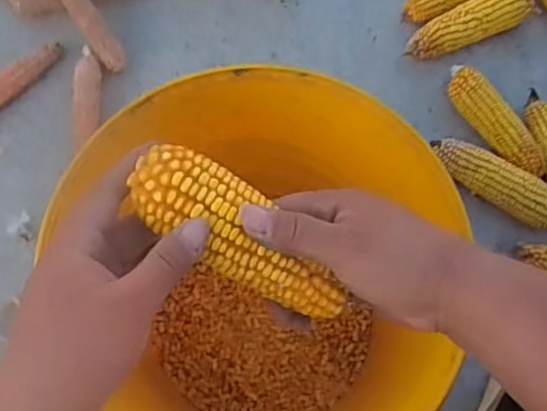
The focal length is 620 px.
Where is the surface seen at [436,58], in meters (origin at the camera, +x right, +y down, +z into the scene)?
(0.209, -0.181, 0.811)

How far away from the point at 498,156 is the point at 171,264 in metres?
0.586

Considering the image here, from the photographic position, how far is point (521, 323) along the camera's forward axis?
0.294 meters

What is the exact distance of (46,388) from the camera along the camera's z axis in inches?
10.20

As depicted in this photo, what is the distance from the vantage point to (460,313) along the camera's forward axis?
300mm

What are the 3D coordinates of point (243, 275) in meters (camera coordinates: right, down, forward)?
(-0.015, 0.037, 0.310)

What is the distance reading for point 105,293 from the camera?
10.80 inches

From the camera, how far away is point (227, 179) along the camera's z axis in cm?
31.3

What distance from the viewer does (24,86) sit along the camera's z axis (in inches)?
31.59

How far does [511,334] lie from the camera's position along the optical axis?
0.296 metres

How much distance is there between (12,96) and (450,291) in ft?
2.184

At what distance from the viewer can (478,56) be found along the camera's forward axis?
84.7 cm

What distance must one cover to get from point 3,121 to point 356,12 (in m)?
0.467

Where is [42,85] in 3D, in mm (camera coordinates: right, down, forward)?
(-285, -142, 808)

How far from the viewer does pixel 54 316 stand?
10.51 inches

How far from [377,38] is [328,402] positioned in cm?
46.9
